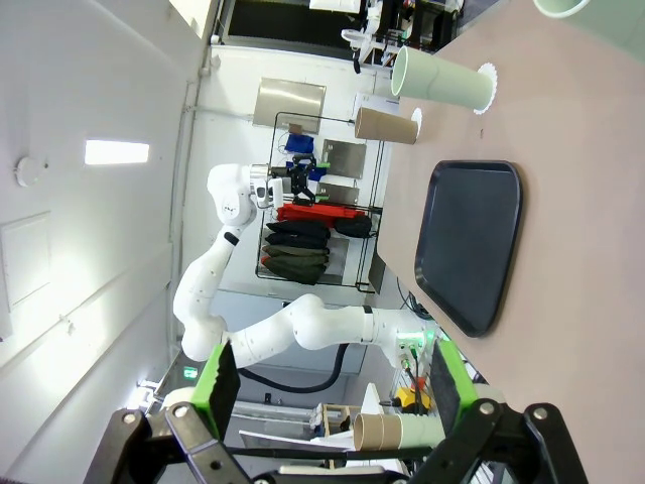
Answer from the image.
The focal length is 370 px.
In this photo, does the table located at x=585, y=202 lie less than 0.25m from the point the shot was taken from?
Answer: no
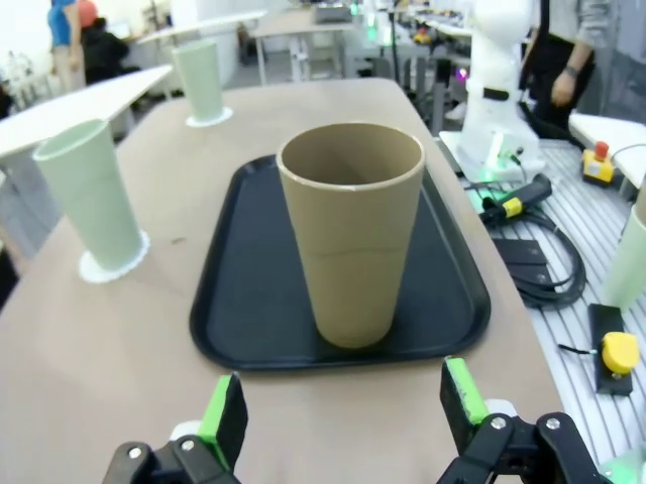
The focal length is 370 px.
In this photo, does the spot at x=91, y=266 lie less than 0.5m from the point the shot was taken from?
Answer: yes
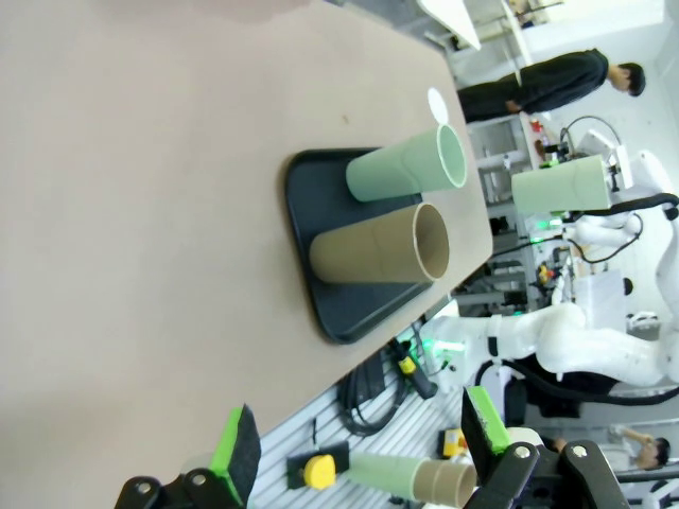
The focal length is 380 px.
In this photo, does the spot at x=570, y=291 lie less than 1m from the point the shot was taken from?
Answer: no
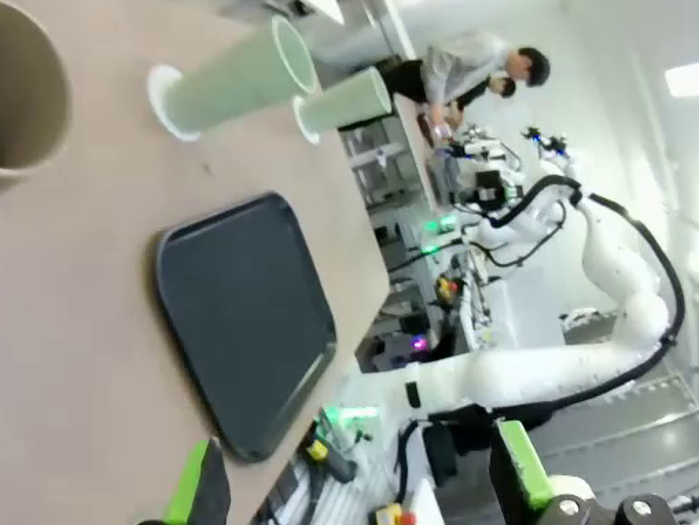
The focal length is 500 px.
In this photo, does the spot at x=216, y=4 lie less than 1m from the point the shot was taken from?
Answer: no
